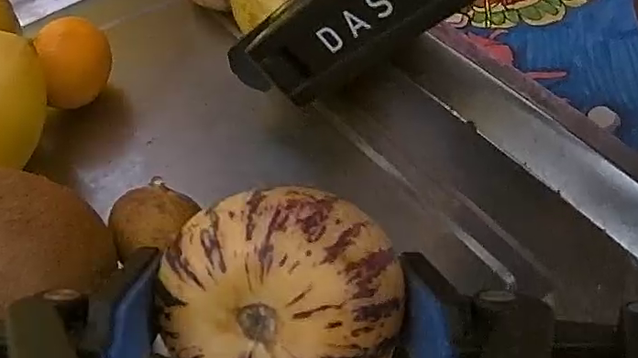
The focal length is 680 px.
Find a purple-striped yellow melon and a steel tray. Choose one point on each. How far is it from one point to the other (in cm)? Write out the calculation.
Purple-striped yellow melon: at (279, 296), depth ~ 12.1 cm
Steel tray: at (549, 162), depth ~ 19.3 cm
Gap in the image plane ~ 8.3 cm
Depth gap = 19.3 - 12.1 = 7.2 cm
Distance = sqrt(gap in the image plane**2 + depth gap**2) = sqrt(8.3**2 + 7.2**2) = 11.0 cm
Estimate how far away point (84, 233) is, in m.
0.157
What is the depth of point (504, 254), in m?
0.175
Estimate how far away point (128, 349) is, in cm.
10.8
